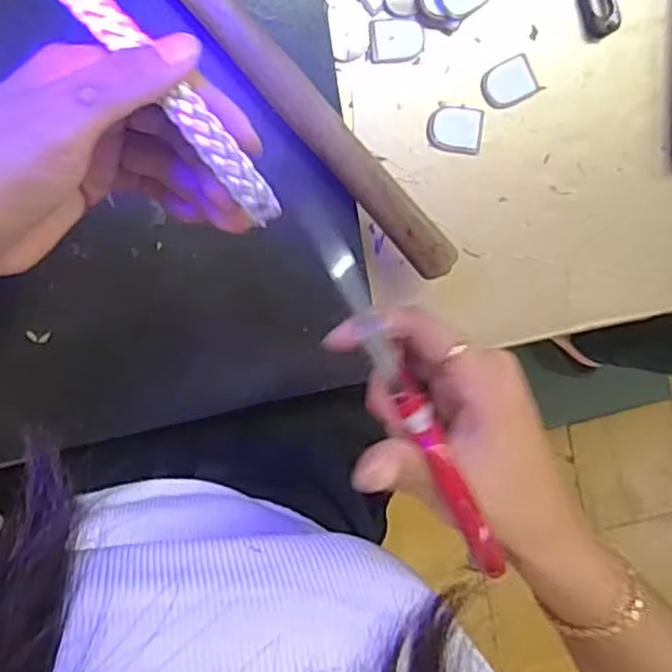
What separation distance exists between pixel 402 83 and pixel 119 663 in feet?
1.076

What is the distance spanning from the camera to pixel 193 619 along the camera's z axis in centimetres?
24.9

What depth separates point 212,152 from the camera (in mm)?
232

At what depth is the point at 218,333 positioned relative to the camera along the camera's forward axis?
0.383 meters

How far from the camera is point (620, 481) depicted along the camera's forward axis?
4.380ft

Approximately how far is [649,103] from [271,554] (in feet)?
1.176

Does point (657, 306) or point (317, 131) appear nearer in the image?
point (317, 131)

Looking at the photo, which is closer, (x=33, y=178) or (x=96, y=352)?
(x=33, y=178)

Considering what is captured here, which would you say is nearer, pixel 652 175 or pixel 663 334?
pixel 652 175

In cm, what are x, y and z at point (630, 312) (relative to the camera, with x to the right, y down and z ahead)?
(17.9, -2.0, 46.2)

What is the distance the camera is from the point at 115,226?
0.355 meters

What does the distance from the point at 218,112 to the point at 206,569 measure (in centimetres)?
17.0

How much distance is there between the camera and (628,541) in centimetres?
136.3

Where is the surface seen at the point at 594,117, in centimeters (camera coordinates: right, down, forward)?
(15.8, -13.9, 43.6)

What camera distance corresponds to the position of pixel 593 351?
113.2 cm

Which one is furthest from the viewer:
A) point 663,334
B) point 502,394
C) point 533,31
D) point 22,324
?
point 663,334

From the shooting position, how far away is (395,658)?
250 millimetres

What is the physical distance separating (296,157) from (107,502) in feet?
0.682

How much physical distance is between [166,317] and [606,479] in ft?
3.679

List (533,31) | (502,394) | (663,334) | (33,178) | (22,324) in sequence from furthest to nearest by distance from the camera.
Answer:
1. (663,334)
2. (533,31)
3. (22,324)
4. (502,394)
5. (33,178)

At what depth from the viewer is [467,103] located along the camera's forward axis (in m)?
0.414

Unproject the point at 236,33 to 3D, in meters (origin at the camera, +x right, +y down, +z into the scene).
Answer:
(-0.052, -0.161, 0.336)

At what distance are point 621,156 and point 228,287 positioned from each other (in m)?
0.260
